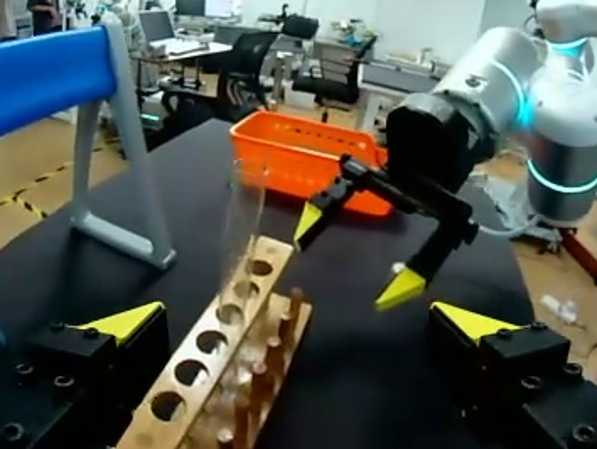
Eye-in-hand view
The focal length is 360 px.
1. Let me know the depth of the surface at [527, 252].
about 195.7 cm
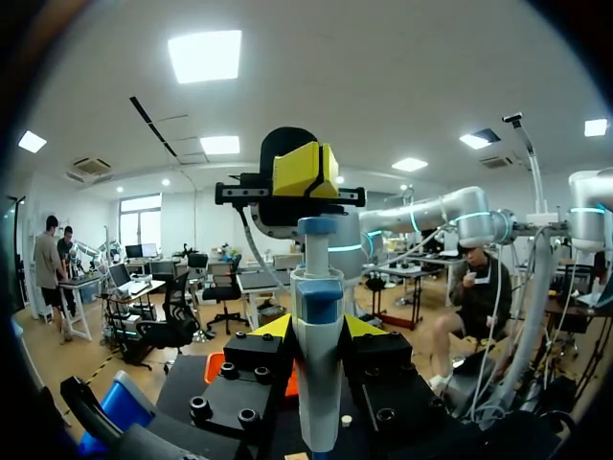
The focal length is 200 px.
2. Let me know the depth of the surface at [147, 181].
about 314.1 cm
